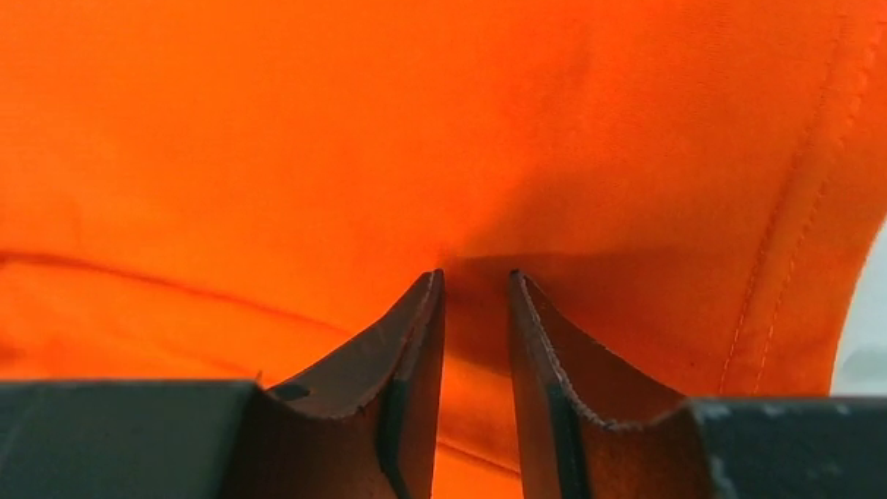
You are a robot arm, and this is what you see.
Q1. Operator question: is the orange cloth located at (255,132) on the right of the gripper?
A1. no

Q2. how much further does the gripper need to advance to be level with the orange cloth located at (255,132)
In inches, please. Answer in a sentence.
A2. I'd say 1.5 in.

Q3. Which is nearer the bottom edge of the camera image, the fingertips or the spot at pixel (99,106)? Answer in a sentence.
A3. The fingertips are nearer the bottom of the camera image than the spot at pixel (99,106).

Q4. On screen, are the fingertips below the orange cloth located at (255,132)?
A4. Yes.

